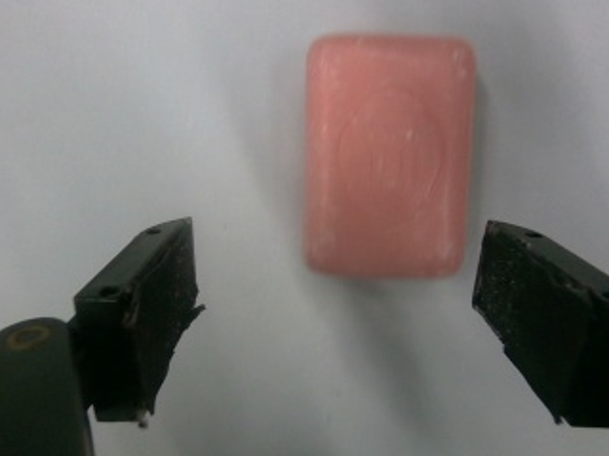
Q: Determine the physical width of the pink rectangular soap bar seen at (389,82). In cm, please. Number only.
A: 5.1
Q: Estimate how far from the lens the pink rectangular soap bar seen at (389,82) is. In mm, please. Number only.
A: 126
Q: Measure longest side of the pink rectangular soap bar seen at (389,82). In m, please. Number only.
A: 0.075
